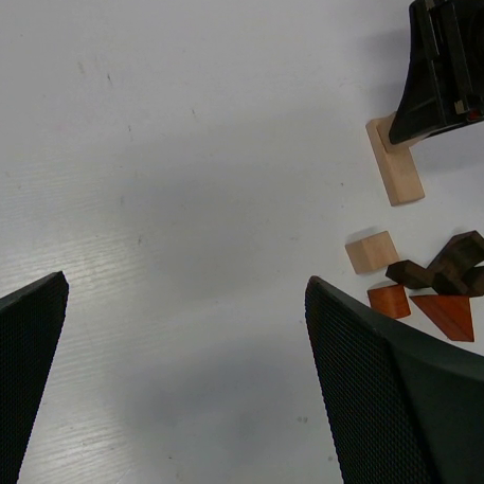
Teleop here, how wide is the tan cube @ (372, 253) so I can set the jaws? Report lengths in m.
0.040 meters
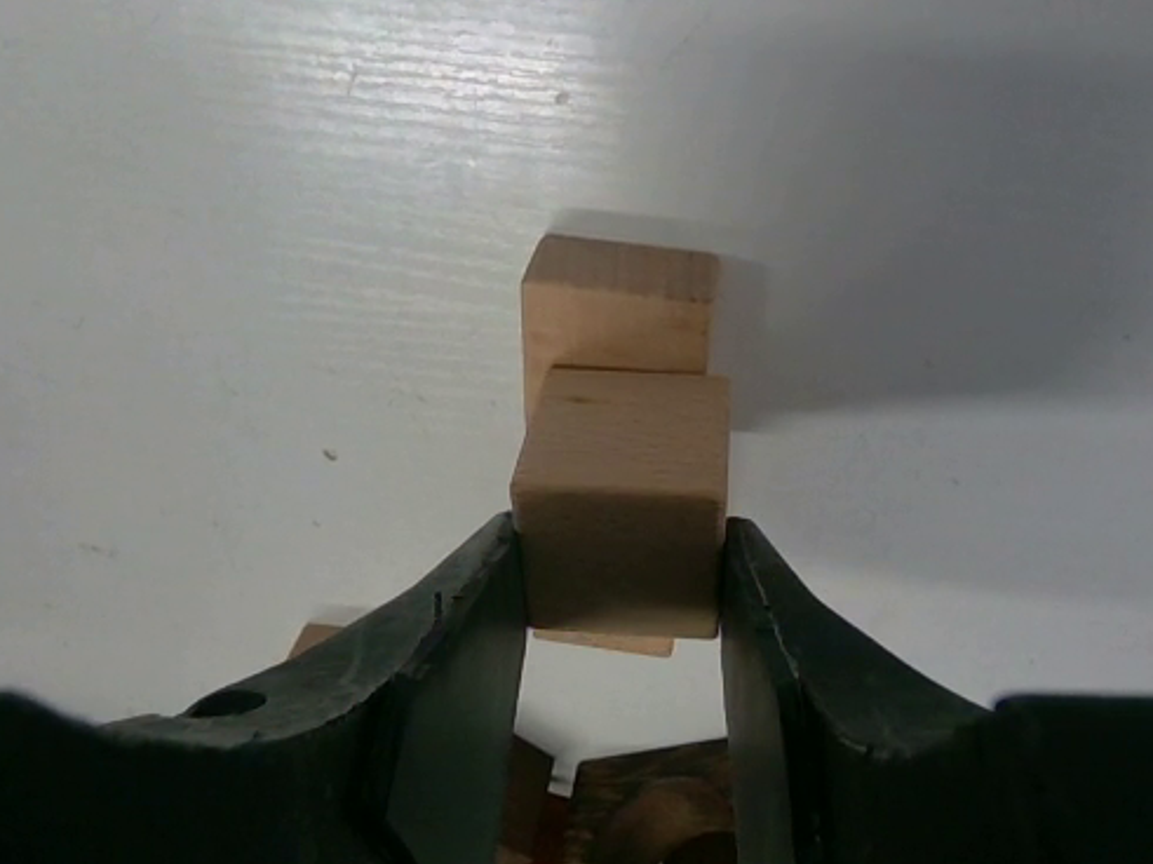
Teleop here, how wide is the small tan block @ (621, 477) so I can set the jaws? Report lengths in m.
0.029 meters
